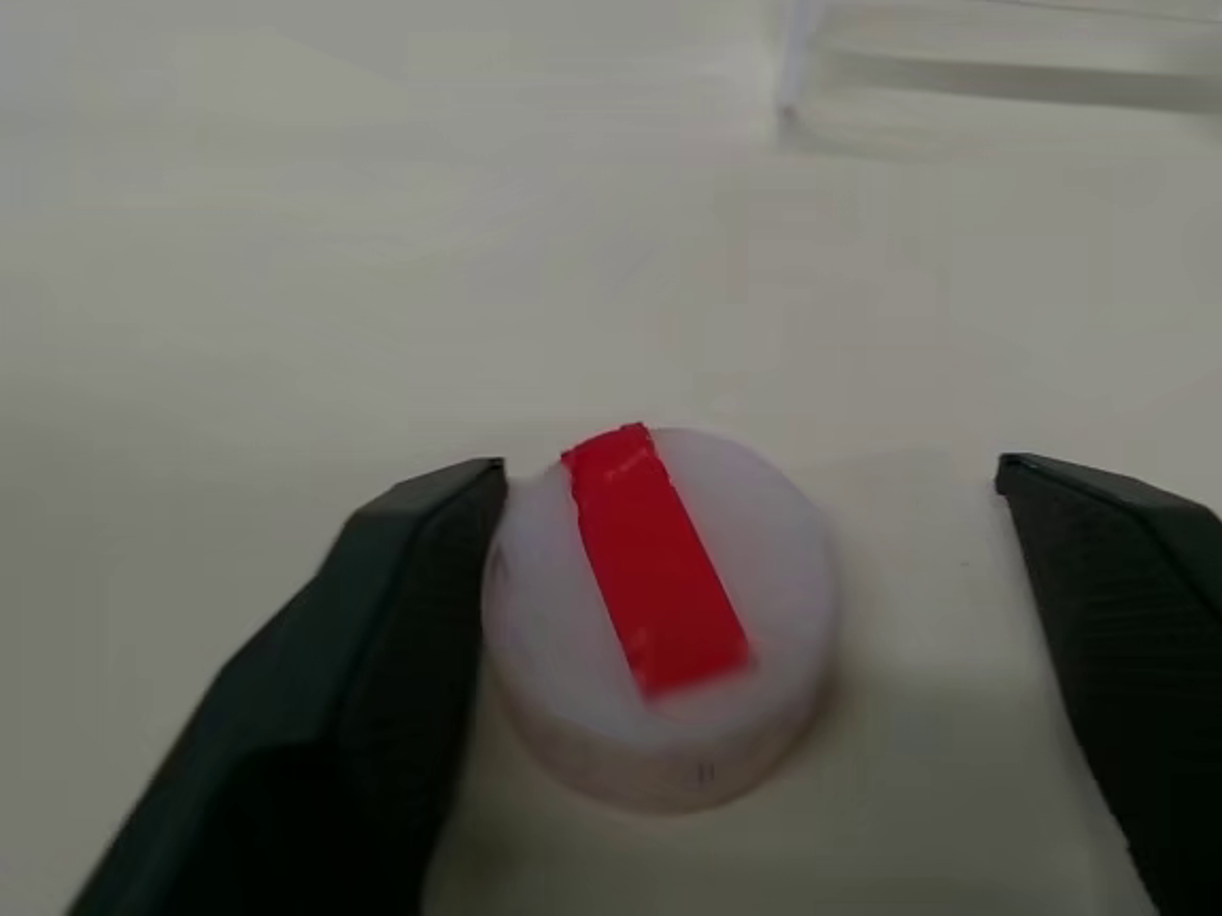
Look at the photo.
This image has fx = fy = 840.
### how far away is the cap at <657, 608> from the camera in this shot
0.089 m.

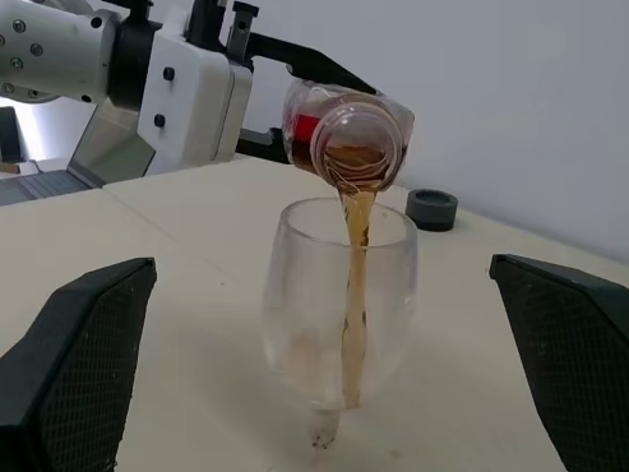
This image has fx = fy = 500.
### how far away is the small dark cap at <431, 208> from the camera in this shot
0.655 m.

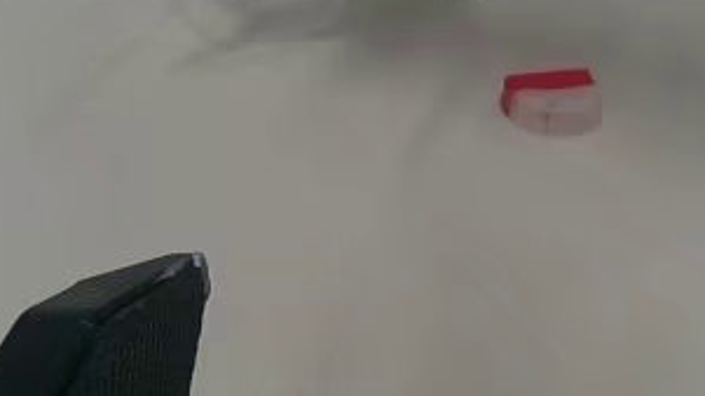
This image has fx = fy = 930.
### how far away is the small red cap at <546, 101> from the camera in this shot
0.345 m.

